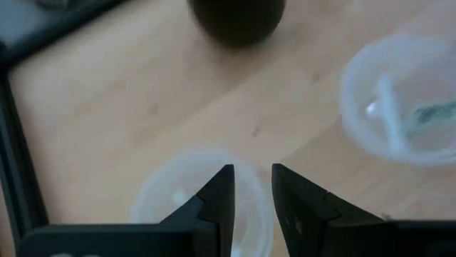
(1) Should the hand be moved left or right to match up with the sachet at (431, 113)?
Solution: Right.
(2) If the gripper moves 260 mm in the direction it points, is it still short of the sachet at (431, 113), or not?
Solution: No.
